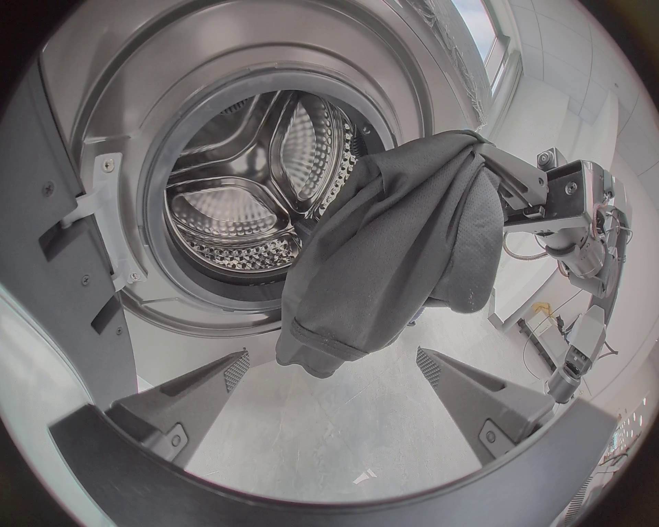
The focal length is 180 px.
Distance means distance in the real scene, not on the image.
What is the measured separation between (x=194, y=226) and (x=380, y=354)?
0.768 meters

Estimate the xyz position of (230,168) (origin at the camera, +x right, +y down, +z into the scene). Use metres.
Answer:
(-0.228, -0.220, 0.352)

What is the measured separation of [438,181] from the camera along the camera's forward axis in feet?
0.299

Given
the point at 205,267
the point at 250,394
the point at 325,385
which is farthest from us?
the point at 325,385

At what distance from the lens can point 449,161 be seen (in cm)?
8.8

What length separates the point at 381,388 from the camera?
0.547m

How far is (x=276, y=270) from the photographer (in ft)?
1.127

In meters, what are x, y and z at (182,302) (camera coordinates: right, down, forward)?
(-0.187, 0.051, 0.187)

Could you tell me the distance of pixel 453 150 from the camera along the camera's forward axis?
85 mm

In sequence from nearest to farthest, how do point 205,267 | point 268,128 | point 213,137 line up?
point 205,267 → point 213,137 → point 268,128

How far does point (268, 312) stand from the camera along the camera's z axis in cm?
30.4

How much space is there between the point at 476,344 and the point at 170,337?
1.532m

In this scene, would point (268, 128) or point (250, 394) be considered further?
point (250, 394)

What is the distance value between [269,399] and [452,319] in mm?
1227

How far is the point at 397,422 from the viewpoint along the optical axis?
456mm

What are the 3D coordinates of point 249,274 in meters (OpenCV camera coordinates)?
(-0.145, 0.022, 0.309)

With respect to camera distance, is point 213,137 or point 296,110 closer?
point 213,137

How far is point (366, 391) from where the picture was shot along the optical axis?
0.521 meters

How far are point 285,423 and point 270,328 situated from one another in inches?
11.87

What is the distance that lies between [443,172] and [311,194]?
0.484 meters

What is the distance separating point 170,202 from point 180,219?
1.97 inches

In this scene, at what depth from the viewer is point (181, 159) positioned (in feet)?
0.904

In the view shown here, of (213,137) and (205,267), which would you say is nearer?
(205,267)
